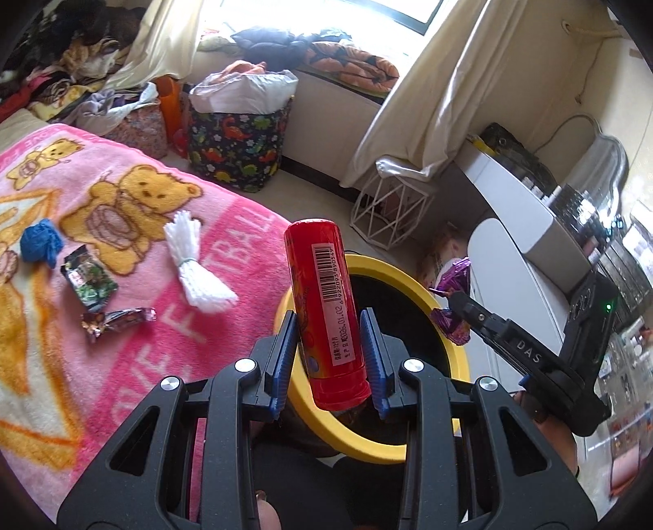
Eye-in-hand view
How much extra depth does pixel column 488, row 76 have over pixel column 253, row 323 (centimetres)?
50
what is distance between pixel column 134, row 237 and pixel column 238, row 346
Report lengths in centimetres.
20
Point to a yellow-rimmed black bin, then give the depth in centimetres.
column 398, row 326, 38 cm
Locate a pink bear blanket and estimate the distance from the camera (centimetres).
column 135, row 228, 26 cm
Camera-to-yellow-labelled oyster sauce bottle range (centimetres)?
not in frame
